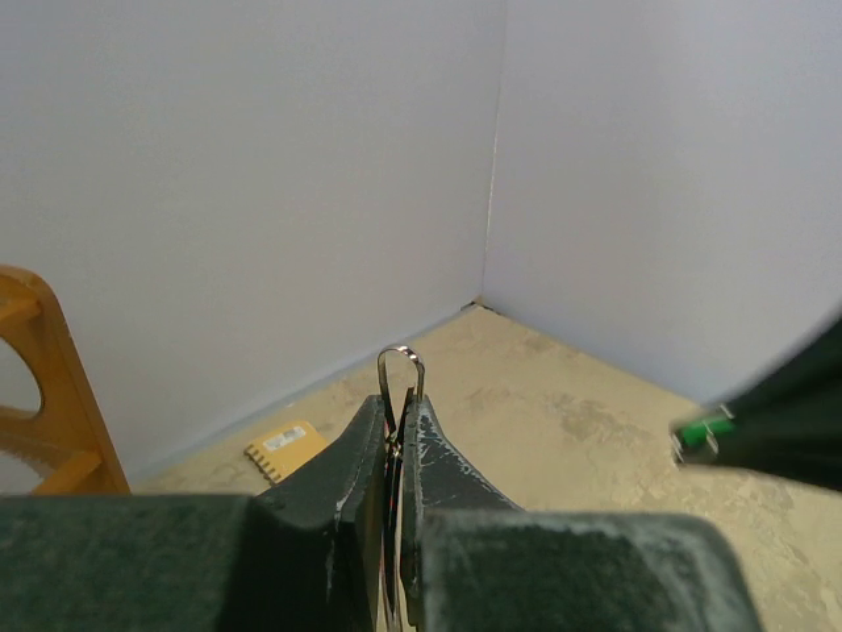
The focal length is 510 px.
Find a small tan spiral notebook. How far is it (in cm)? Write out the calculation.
Location: (287, 449)
Opposite edges: (258, 468), (312, 427)
Span in the image = sqrt((312 - 258)**2 + (468 - 427)**2) = 68 px
Physical span ~ 8.2 cm
Depth = focal length * physical span / span in the image = 510 * 8.2 / 68 = 61.5 cm
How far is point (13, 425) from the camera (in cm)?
41.0
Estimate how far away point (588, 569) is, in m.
0.031
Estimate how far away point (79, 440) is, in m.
0.390
